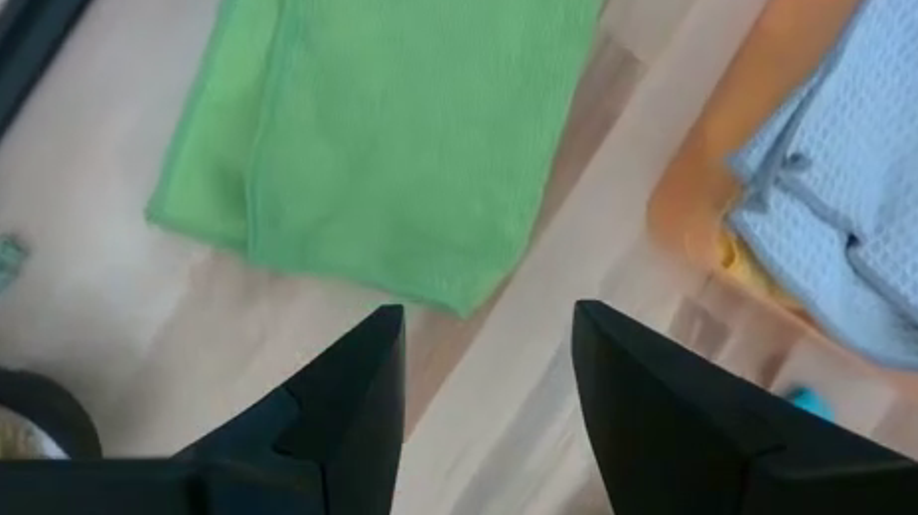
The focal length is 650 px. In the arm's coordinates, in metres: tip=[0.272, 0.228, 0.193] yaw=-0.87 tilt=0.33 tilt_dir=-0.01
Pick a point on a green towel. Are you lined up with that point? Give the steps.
Green towel: pixel (362, 154)
Where the gripper would land: (363, 224)
Error right in the picture ≈ 0.000 m
Error up in the picture ≈ 0.030 m
Picture right, in the arm's axes = (cos(yaw), sin(yaw)) = (cos(-0.87), sin(-0.87)) = (0.645, -0.764)
Picture up, in the arm's axes = (-sin(yaw), cos(yaw)) = (0.764, 0.645)
Move = error right × picture right + error up × picture up = 0.000 × (0.645, -0.764) + 0.030 × (0.764, 0.645) = (0.023, 0.019) m
New position = tip + move = (0.272, 0.228) + (0.023, 0.019) = (0.295, 0.247) m
Length of the move = √(0.023² + 0.019²) = 0.030 m
Lined up (within 0.02 m)? 0.030 ≥ 0.02, so no
